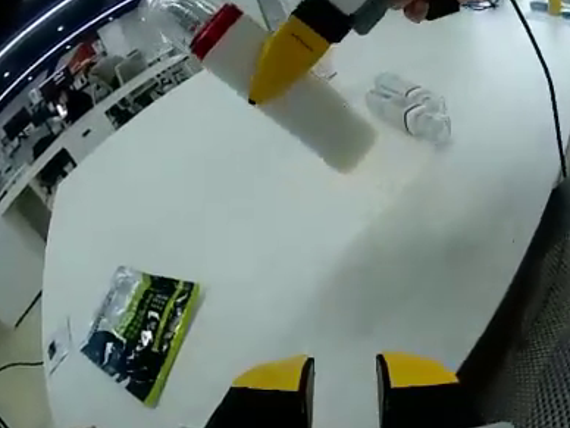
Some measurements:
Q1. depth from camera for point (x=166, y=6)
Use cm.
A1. Approximately 13.3 centimetres

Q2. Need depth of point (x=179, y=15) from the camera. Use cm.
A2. Approximately 13.7 centimetres

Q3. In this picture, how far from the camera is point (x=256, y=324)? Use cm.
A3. Approximately 21.7 centimetres

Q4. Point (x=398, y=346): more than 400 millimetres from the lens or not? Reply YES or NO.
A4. NO

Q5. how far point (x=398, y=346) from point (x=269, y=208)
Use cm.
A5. Approximately 18.2 centimetres

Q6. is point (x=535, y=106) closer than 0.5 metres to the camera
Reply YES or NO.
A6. YES

